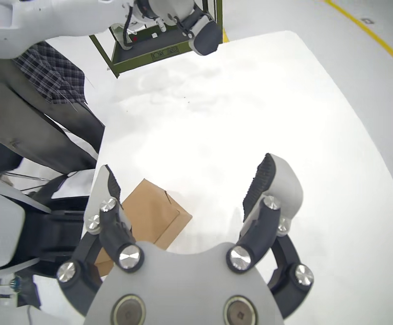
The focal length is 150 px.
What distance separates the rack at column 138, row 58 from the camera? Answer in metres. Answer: Maybe 0.824 metres.
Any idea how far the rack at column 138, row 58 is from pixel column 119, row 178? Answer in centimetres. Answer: My estimate is 79.2 centimetres.
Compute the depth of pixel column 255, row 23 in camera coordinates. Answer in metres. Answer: Approximately 1.803 metres.
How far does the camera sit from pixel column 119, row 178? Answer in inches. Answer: 13.3 inches, roughly.
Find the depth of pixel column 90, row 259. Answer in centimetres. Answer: It's roughly 6.7 centimetres from the lens.
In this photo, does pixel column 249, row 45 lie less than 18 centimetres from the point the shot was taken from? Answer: No.
